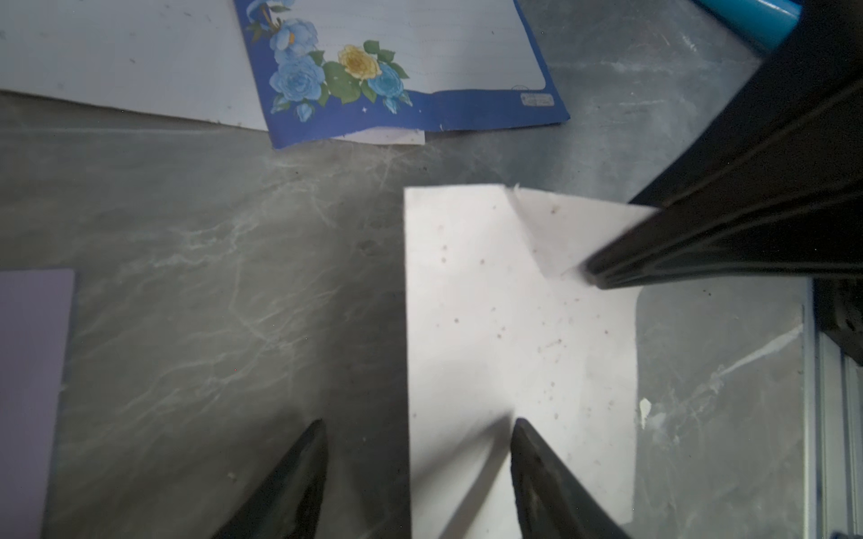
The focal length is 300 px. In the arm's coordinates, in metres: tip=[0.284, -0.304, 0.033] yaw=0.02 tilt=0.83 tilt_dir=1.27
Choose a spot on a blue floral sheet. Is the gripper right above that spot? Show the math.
Blue floral sheet: pixel (328, 92)
Spot straight below the gripper: (422, 435)
Offset right in the picture ~ -0.039 m
Offset up in the picture ~ 0.129 m
Picture right, in the arm's axes = (cos(yaw), sin(yaw)) = (cos(0.02), sin(0.02)) = (1.000, 0.020)
Picture up, in the arm's axes = (-sin(yaw), cos(yaw)) = (-0.020, 1.000)
Move = offset right * picture right + offset up * picture up = -0.039 * (1.000, 0.020) + 0.129 * (-0.020, 1.000) = (-0.042, 0.128) m
New position = tip + move = (0.284, -0.304) + (-0.042, 0.128) = (0.242, -0.176) m
Distance to move = sqrt((-0.042)**2 + 0.128**2) = 0.135 m
Lined up (within 0.02 m)? 0.135 >= 0.02, so no
